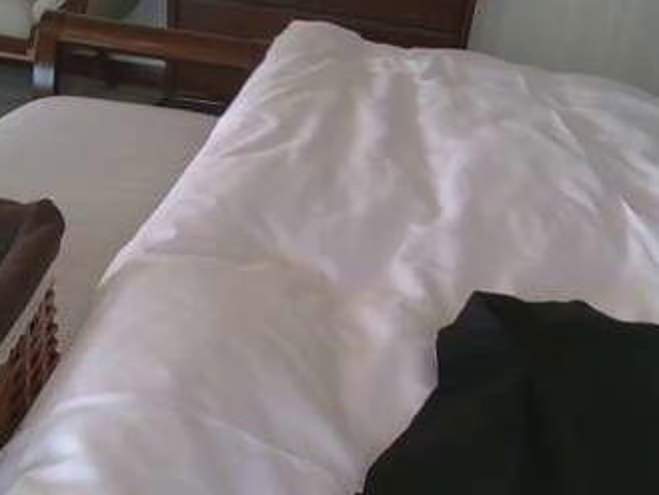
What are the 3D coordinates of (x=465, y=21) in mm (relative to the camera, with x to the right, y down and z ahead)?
(502, -827, 3019)

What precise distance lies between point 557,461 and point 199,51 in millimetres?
1394

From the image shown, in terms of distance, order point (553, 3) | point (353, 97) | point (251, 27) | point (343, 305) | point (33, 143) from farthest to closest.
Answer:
point (553, 3)
point (251, 27)
point (33, 143)
point (353, 97)
point (343, 305)

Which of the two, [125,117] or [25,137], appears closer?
[25,137]

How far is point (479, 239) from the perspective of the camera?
718 mm

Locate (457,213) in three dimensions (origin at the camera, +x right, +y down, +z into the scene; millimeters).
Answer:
(121, -31, 757)

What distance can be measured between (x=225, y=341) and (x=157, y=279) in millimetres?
85

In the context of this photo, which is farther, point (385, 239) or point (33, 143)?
point (33, 143)

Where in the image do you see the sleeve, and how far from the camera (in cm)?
(455, 457), 40.9 cm

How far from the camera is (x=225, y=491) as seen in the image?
0.348 metres

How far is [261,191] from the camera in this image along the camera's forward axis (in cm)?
71.6

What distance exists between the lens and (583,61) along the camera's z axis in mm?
3501

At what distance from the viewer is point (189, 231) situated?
610 millimetres

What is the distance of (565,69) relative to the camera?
3.516m

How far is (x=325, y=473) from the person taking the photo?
0.389m

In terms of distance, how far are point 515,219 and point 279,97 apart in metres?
0.400

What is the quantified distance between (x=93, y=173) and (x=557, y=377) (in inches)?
36.55

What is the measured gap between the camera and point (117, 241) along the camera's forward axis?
1014 millimetres
